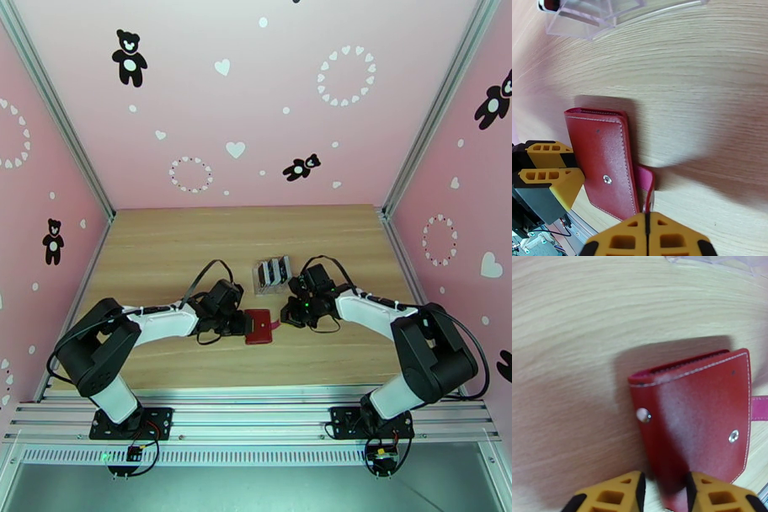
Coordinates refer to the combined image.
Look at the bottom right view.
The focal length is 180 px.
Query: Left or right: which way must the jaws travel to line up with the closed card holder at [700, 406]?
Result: Right.
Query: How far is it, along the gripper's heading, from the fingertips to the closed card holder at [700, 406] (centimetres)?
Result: 1.5 cm.
